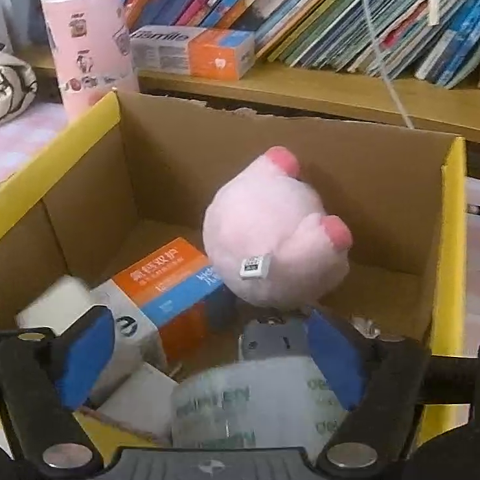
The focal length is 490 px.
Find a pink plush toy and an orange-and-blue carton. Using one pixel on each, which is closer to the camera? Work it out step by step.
Pink plush toy: at (277, 236), depth ≈ 24.0 cm
Orange-and-blue carton: at (173, 281), depth ≈ 29.0 cm
Comparison: 24.0 < 29.0
Closer: pink plush toy
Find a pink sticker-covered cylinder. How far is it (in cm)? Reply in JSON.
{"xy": [92, 48], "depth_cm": 44.5}
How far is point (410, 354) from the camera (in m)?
0.084
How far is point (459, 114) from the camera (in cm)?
42.3
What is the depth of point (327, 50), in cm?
49.5
